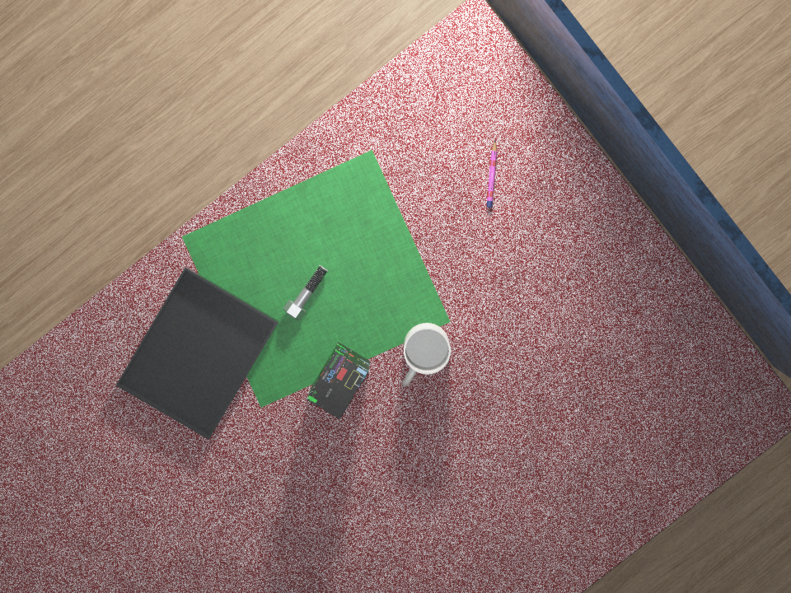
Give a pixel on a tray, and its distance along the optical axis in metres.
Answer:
(197, 352), 3.962 metres

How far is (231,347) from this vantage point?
396.1 cm

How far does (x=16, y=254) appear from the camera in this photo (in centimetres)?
460.5

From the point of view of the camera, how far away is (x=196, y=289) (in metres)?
3.954

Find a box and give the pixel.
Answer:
(339,380)

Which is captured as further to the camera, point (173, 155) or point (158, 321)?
point (173, 155)

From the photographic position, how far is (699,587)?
15.250 ft

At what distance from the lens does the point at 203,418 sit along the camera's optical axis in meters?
3.971

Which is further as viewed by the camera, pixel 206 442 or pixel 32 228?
pixel 32 228

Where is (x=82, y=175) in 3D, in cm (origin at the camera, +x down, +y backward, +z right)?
(-24.2, -459.2, -62.7)

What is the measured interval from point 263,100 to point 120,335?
79.5 cm

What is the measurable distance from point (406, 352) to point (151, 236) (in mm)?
847

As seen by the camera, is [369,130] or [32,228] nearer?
[369,130]

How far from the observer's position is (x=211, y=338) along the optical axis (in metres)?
3.960

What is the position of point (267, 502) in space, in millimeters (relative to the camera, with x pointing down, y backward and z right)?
(359, -3986, -223)

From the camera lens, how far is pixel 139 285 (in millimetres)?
3957

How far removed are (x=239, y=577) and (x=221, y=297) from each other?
1.611ft

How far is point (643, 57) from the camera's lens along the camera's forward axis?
4565 mm

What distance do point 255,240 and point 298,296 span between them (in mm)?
122
